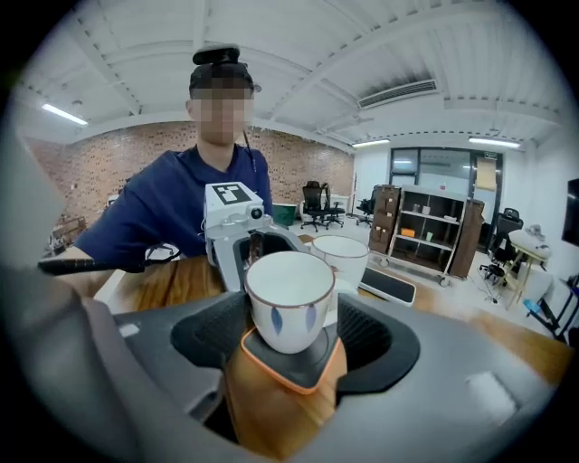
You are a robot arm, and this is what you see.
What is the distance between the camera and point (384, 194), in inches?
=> 55.4 in
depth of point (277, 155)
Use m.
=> 3.347 m
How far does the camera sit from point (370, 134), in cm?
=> 327.8 cm
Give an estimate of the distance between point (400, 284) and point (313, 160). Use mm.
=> 4180 mm
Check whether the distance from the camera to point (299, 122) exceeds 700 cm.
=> no
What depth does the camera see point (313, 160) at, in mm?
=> 3813 mm
